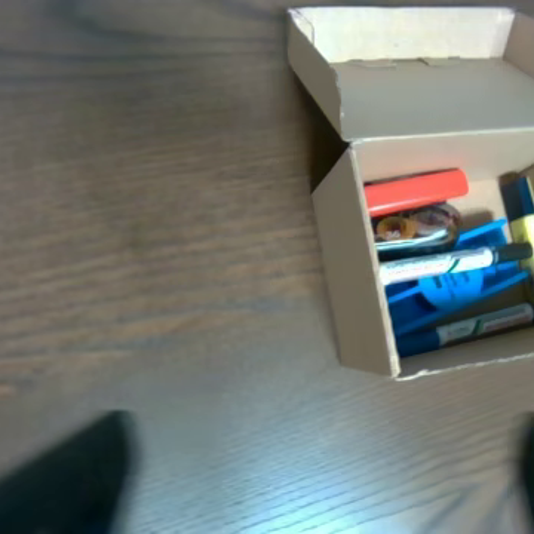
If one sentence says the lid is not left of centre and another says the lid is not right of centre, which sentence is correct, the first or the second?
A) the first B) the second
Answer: A)
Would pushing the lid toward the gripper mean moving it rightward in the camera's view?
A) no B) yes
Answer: A)
